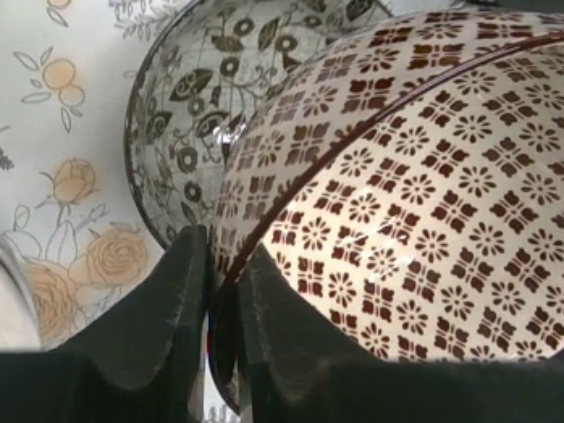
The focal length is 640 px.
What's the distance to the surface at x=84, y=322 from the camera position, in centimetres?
About 27.5 cm from the camera.

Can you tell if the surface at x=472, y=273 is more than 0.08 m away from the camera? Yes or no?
yes

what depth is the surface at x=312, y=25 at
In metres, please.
About 0.246 m.

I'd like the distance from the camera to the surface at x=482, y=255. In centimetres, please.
Maybe 18.2 cm.

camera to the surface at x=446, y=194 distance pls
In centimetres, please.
18.5 cm from the camera.

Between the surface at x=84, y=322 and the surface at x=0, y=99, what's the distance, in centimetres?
About 10.3 cm, straight-line.

